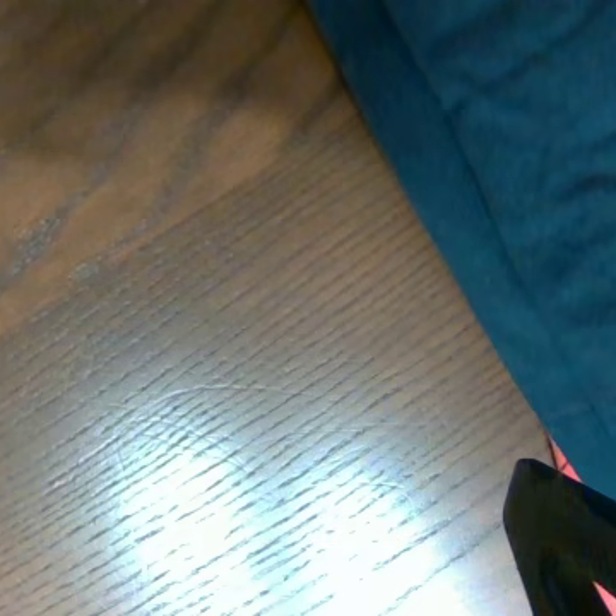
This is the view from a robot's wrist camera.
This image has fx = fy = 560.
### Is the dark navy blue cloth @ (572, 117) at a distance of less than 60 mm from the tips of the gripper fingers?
Nope.

